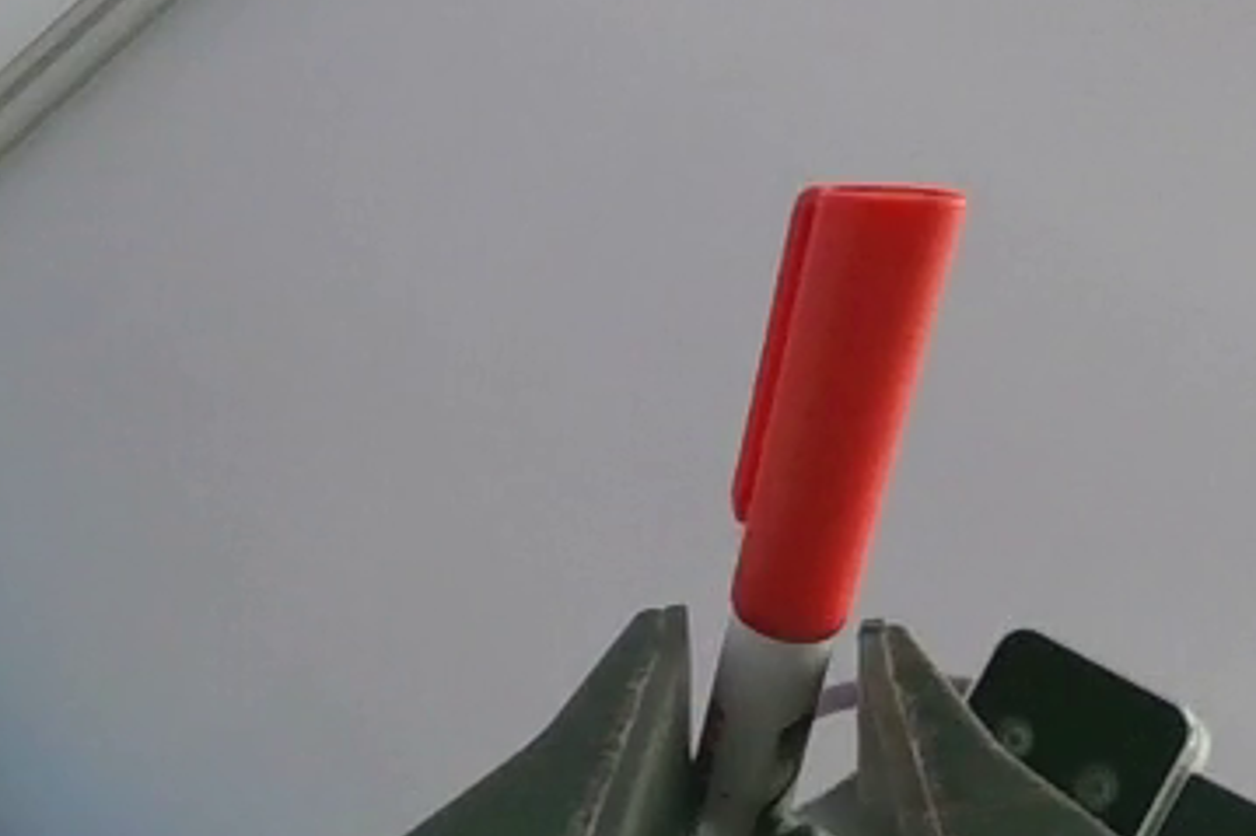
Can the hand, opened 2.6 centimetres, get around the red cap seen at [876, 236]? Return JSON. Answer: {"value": true}
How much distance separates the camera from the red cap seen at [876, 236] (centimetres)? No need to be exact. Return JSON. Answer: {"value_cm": 12}
